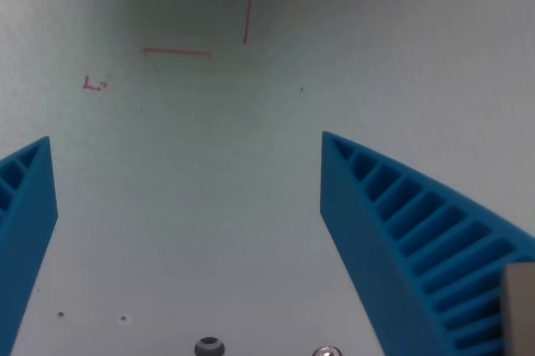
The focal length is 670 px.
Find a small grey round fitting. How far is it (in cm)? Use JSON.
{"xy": [208, 347], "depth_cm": 33.9}
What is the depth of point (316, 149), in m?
0.325
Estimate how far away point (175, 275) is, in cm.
34.5
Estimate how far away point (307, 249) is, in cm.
34.0
